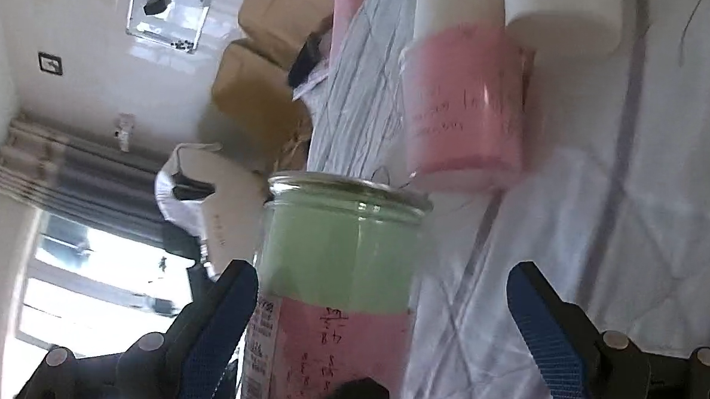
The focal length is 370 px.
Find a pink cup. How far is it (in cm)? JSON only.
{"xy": [462, 77], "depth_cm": 14.2}
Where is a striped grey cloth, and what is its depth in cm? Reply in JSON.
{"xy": [691, 198], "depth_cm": 8.5}
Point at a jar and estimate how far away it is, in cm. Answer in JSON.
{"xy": [335, 263], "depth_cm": 10.3}
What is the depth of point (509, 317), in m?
0.136
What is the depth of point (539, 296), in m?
0.090
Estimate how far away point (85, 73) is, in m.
1.710
